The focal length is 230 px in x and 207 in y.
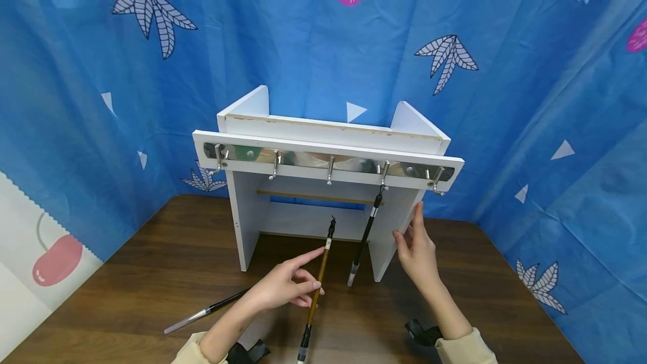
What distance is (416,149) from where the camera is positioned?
0.329 meters

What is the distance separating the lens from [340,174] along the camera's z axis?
34.7cm

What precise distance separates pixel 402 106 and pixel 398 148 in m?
0.232

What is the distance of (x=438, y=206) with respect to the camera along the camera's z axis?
0.752 metres

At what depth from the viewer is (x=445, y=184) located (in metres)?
0.353

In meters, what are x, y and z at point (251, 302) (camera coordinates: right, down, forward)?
(-0.101, 0.184, 0.321)

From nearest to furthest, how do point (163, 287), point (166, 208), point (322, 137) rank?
point (322, 137) → point (163, 287) → point (166, 208)

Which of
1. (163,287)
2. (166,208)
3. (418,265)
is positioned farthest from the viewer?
(166,208)

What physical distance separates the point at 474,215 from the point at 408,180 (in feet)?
1.881

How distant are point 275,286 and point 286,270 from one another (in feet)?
0.102

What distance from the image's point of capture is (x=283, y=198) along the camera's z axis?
2.425ft

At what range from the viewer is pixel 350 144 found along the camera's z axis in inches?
12.80

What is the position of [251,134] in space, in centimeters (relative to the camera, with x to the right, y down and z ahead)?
(-10.0, -7.2, 31.9)

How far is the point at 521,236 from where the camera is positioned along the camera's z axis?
2.006 ft

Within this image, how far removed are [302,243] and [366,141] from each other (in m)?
0.358

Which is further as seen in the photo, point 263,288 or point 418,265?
point 418,265

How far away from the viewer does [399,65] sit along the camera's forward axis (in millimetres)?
515

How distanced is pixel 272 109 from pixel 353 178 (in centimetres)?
33.1

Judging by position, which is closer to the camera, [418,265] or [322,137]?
[322,137]

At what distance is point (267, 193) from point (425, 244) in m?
0.359

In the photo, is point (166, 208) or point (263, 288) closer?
point (263, 288)

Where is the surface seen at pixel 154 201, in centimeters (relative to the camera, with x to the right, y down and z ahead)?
(-45.5, 5.8, 62.3)

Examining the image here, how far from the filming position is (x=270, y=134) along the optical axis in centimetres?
31.9
